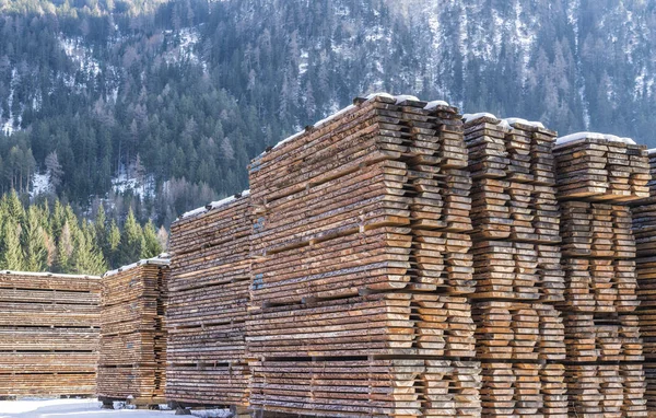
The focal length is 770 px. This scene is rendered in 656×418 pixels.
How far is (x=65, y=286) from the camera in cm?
2891

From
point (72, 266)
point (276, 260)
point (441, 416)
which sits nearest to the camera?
point (441, 416)

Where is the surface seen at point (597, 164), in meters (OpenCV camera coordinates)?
(4.20, -0.69, 11.97)

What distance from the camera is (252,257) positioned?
14391 millimetres

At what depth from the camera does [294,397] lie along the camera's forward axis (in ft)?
41.4

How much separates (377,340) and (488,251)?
7.09 ft

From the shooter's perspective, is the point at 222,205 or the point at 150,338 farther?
the point at 150,338

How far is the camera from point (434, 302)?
1088 centimetres

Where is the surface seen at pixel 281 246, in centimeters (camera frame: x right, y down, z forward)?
(-81, 66, 1335)

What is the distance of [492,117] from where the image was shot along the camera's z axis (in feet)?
38.7

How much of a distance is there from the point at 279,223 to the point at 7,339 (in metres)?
18.7

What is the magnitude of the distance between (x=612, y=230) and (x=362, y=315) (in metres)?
4.51

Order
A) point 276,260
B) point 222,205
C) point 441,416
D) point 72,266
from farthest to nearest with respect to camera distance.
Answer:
point 72,266, point 222,205, point 276,260, point 441,416

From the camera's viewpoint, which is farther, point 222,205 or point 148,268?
point 148,268

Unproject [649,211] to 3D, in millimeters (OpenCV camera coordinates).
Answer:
(5580, 47, 13297)

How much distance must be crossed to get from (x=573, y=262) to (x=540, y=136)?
2.04 metres

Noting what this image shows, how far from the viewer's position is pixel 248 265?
671 inches

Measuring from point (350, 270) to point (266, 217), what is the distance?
132 inches

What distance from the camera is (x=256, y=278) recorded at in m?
14.2

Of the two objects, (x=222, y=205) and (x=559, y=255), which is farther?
(x=222, y=205)

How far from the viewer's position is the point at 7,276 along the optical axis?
90.7 ft

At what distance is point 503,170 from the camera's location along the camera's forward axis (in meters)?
11.6

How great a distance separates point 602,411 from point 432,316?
11.1 feet
